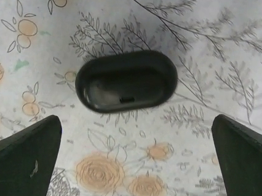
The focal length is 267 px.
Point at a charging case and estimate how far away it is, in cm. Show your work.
Location: (126, 80)
Endpoints: (76, 89), (177, 74)
Size in pixels = sqrt((177 - 76)**2 + (89 - 74)**2) = 102 px
Actual size ~ 6.5 cm
Depth = focal length * actual size / size in pixels = 267 * 6.5 / 102 = 17.0 cm
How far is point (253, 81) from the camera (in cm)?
18.8
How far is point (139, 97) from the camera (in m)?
0.169
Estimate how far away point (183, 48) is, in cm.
18.0
